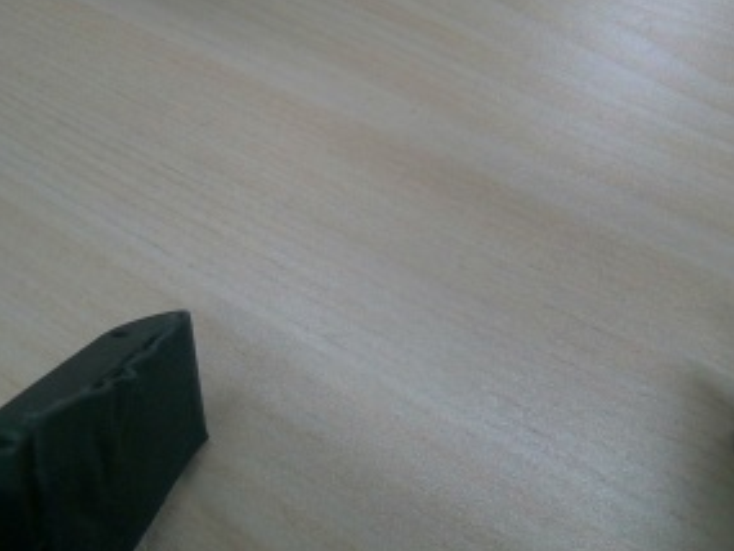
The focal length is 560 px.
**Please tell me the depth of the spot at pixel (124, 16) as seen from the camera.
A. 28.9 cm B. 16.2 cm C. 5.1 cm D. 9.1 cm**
B.

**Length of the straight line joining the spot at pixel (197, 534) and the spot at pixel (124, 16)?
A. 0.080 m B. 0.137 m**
B.

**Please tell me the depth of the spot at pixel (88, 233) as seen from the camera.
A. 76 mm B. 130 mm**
B.

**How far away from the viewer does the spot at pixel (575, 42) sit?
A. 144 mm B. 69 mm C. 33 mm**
A.

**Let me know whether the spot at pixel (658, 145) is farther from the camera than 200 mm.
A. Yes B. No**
B.

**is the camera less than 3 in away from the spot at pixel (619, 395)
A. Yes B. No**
B.

